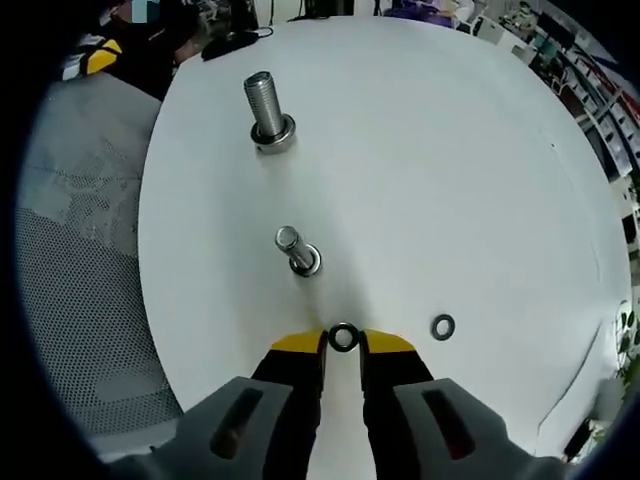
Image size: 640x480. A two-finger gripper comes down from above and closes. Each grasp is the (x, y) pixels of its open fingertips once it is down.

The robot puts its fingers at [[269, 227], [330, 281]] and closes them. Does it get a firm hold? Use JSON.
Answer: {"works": true}

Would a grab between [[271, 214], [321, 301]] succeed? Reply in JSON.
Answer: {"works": true}

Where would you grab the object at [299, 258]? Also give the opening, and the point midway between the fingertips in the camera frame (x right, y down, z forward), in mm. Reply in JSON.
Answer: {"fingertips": [[281, 225], [317, 283]], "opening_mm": 36, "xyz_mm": [-18, 7, 107]}

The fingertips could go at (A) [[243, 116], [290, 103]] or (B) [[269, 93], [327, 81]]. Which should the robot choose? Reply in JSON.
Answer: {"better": "A", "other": "finger_hits_object"}

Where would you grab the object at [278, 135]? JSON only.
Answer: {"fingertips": [[243, 130], [290, 92]]}

